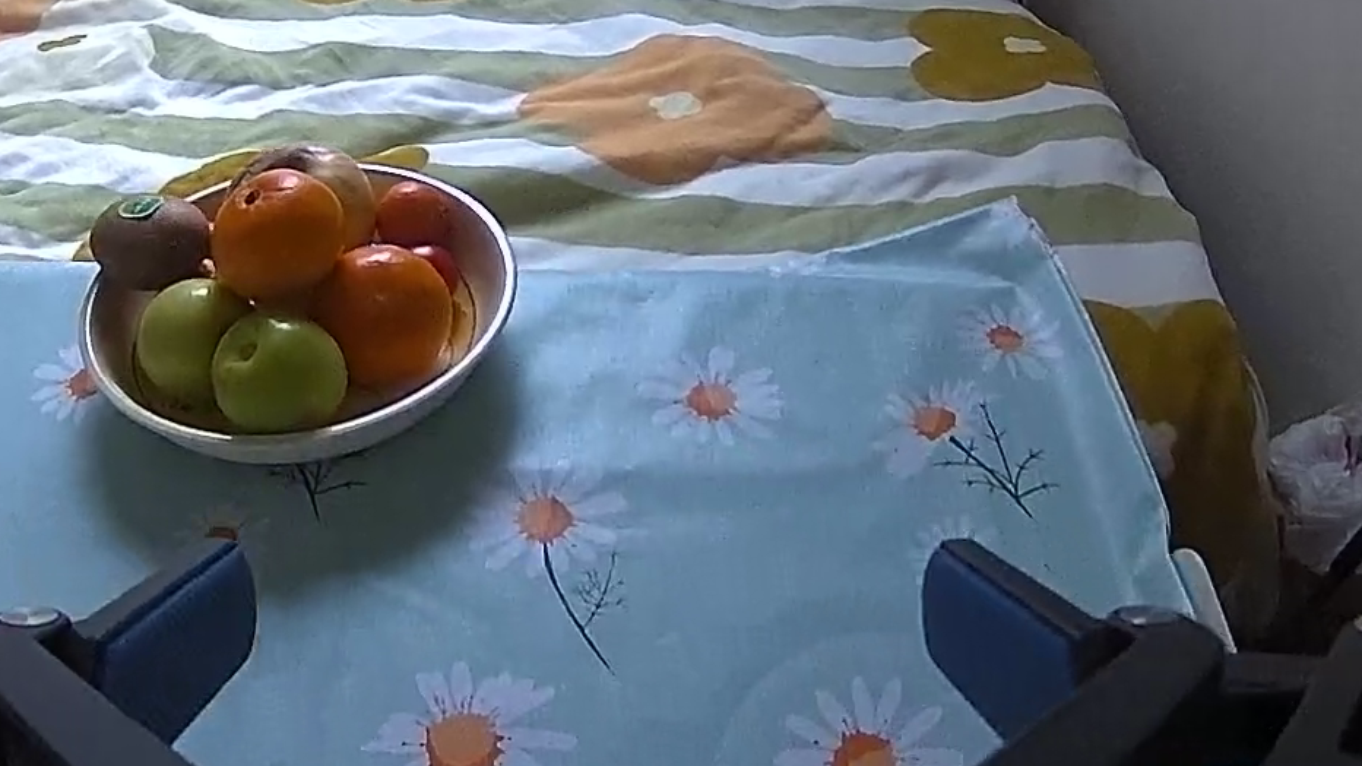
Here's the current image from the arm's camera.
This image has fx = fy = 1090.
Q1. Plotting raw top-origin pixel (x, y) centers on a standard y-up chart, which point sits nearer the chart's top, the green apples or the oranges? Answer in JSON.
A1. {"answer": "the green apples"}

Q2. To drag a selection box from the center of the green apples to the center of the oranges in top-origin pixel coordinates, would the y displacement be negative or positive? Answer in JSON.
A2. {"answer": "negative"}

